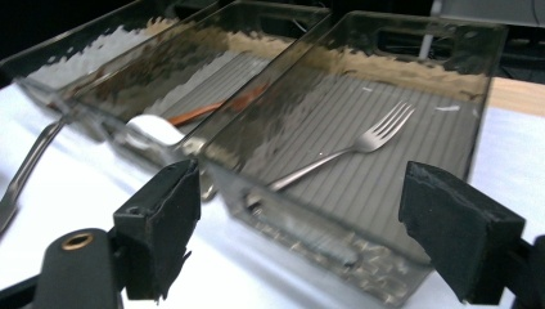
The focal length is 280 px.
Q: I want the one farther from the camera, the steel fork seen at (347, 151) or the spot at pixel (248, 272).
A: the steel fork seen at (347, 151)
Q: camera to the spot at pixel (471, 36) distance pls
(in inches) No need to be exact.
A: about 11 in
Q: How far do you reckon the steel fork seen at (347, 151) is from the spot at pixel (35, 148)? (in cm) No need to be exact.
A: about 37 cm
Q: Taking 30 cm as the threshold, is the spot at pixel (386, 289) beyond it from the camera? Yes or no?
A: no
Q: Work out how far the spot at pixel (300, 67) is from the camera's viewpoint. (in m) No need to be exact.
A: about 0.27 m
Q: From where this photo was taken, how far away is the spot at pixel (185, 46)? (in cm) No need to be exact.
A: about 36 cm
